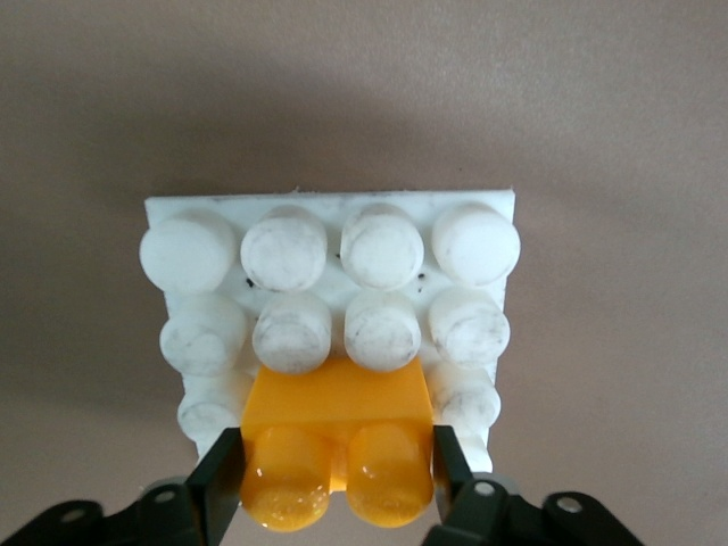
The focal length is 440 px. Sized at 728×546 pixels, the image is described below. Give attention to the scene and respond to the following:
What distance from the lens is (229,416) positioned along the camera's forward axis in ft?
0.55

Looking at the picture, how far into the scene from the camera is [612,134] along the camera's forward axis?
156 mm

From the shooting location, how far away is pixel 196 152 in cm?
15.1

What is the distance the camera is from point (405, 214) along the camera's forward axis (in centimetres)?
14.9

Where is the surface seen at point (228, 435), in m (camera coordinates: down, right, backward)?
(0.053, -0.047, -0.147)

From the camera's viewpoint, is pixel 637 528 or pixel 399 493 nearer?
pixel 399 493

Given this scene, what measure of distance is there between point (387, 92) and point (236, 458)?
13.3 cm

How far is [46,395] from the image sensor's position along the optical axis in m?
0.18

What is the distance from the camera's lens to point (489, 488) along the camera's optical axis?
11.1 cm

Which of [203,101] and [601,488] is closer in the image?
[203,101]

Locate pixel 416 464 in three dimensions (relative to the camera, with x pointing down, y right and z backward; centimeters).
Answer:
(5.6, 1.5, -13.2)

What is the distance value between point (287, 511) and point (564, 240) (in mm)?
137

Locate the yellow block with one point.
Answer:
(338, 438)

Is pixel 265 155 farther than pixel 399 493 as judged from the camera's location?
Yes

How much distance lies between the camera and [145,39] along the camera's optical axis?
0.14m

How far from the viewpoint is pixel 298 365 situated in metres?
0.16

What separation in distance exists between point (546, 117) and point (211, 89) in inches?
4.49

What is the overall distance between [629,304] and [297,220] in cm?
14.1
